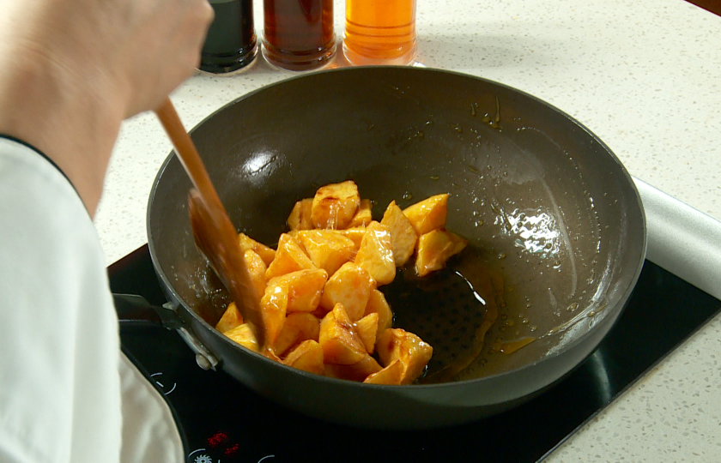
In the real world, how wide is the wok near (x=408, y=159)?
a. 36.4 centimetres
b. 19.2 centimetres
a. 36.4 centimetres
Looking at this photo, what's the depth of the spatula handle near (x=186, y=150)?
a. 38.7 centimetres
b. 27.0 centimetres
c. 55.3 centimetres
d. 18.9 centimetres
c. 55.3 centimetres
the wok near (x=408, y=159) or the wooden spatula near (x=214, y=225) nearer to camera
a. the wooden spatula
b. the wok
a. the wooden spatula
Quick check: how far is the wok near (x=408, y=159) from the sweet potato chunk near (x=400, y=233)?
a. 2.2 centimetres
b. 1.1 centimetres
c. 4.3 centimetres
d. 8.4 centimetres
d. 8.4 centimetres
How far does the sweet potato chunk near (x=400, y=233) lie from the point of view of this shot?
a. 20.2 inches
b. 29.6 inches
b. 29.6 inches
